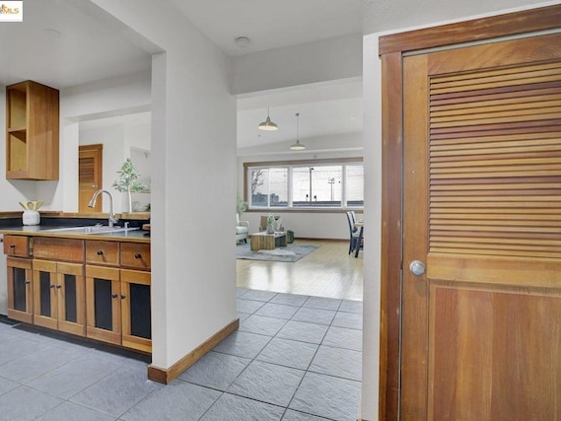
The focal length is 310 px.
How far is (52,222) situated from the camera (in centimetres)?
338

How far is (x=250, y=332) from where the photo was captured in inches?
108

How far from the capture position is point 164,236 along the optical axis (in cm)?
195

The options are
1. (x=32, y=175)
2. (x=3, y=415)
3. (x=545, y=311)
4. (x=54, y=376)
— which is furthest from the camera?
(x=32, y=175)

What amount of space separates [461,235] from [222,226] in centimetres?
182

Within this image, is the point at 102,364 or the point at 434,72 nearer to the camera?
the point at 434,72

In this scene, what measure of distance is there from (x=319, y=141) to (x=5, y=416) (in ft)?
26.2

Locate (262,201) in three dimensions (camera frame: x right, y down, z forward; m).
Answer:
(-0.57, -0.28, 9.70)

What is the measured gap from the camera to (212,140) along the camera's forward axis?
8.05 ft

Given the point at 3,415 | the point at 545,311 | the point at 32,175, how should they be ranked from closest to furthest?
the point at 545,311 < the point at 3,415 < the point at 32,175

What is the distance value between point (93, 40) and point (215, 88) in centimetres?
92

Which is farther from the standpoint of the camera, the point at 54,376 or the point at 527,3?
the point at 54,376

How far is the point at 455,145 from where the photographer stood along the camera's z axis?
1280 mm

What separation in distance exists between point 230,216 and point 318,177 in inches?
262

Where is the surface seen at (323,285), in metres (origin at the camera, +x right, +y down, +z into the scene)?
(0.60, 1.04, 4.31)

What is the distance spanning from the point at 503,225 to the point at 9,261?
11.9 feet

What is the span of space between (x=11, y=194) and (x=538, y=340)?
449 centimetres

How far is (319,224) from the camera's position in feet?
29.3

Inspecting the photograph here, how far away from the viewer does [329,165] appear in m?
8.91

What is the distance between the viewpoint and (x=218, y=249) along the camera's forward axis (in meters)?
2.55

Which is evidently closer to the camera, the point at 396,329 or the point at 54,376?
the point at 396,329

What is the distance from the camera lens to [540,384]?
1208 millimetres

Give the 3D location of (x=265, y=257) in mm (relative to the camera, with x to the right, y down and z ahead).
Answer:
(-302, 945, 6194)
